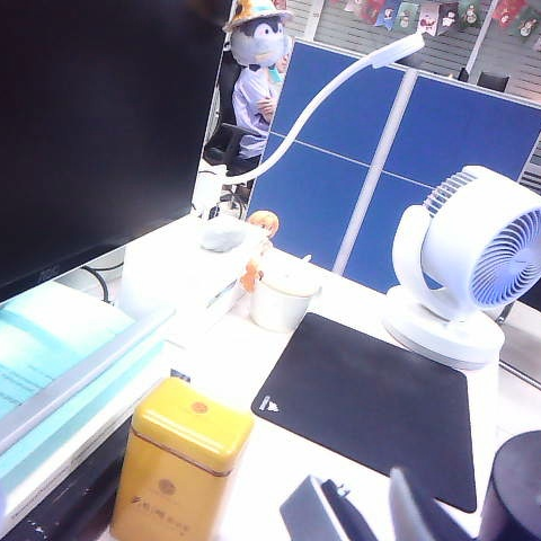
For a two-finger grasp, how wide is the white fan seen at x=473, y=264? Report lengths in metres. 0.22 metres
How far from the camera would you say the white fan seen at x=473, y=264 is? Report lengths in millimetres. 756 millimetres
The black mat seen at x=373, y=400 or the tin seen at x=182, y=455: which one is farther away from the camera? the black mat
